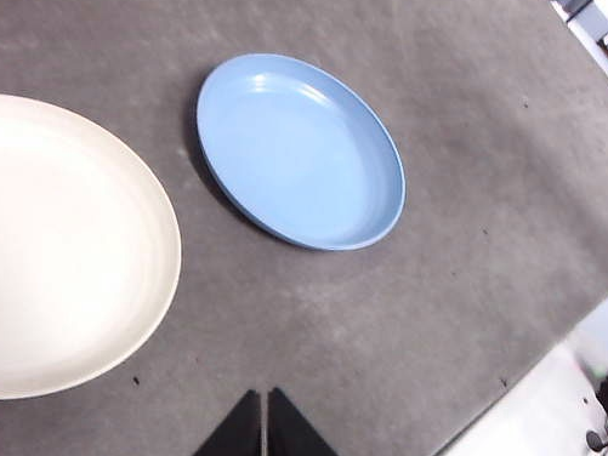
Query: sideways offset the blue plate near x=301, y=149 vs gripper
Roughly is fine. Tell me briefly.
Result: Looks like 0.03 m to the right.
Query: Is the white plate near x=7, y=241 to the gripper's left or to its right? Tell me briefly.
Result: Left, as far as I can tell.
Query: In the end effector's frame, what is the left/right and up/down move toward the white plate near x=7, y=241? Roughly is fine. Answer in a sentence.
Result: Shift 0.16 m to the left and 0.03 m down.
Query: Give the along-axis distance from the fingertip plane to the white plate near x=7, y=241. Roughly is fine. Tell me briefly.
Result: About 0.22 m.
